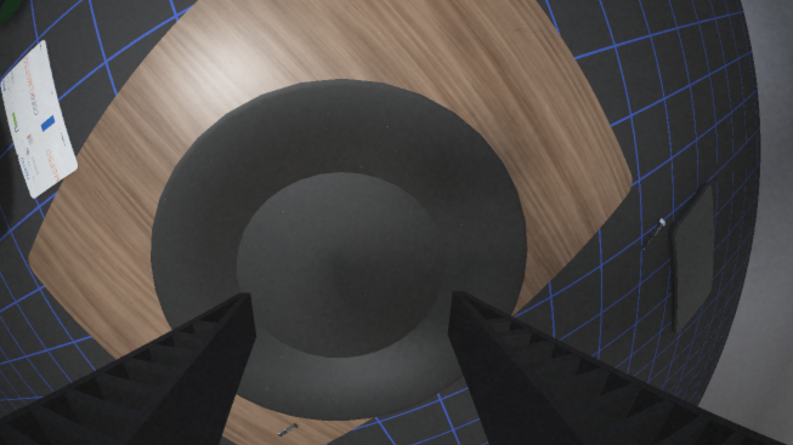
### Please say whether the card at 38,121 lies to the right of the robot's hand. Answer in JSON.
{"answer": false}

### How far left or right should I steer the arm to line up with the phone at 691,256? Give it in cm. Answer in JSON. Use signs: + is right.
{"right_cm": 31.1}

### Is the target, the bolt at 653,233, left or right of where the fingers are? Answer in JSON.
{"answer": "right"}

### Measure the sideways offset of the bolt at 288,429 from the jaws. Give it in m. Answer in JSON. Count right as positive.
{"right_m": -0.046}

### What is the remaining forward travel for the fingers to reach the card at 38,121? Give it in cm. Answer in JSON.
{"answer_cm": 5.5}

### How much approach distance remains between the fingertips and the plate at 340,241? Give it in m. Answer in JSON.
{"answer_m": 0.070}

